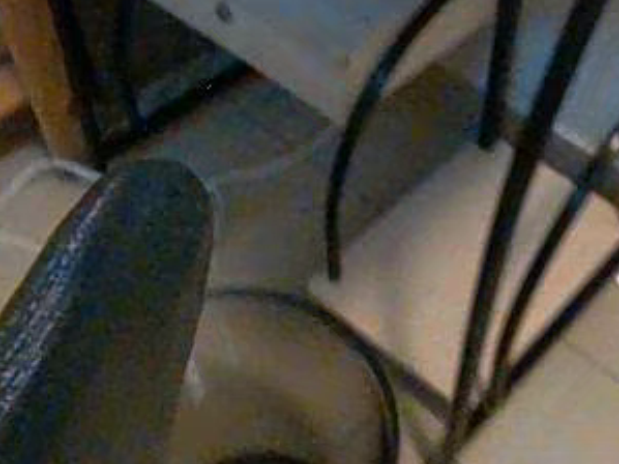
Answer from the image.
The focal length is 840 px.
distance camera point 40,137
(Unit: cm)
Answer: Approx. 112.7 cm.
How far away does point 106,102 sit from the point where this was shot? (Unit: cm)
Answer: Approx. 104.0 cm.
Report the depth value at point 338,90. (Unit: cm)
Answer: Approx. 74.2 cm.
